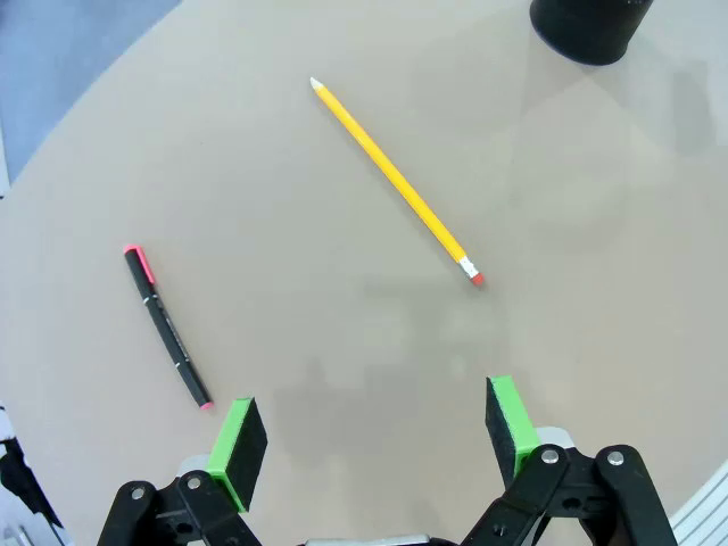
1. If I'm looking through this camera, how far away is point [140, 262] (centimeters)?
Depth: 27.6 centimeters.
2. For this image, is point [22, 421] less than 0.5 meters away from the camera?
yep
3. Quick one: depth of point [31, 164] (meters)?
About 0.326 meters from the camera.
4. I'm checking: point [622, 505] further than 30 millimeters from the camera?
yep
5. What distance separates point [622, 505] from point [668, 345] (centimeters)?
Just about 20.6 centimeters.
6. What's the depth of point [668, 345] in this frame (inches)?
Depth: 8.6 inches.
